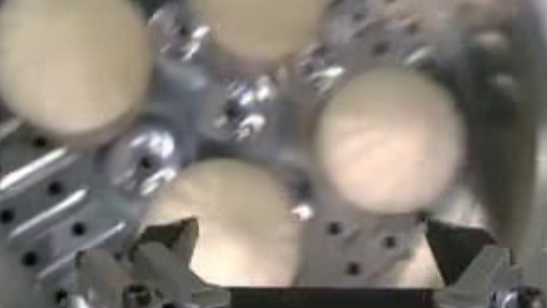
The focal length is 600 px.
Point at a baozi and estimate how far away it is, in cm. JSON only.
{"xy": [70, 51], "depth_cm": 27.3}
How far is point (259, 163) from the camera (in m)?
0.313
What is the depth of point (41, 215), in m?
0.288
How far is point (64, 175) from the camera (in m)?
0.295
